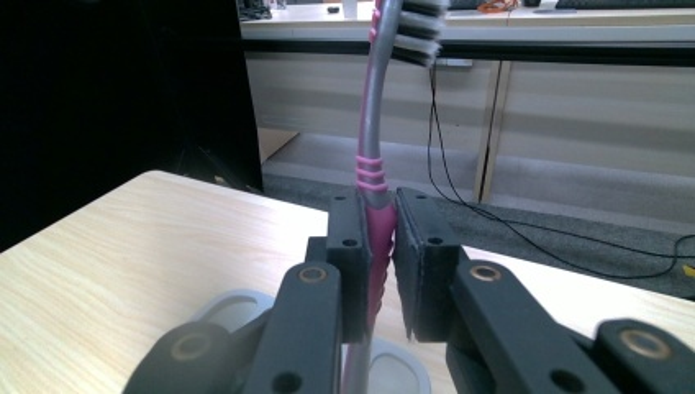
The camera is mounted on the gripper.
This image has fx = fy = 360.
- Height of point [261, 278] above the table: 0.0 centimeters
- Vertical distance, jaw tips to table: 23.3 centimeters
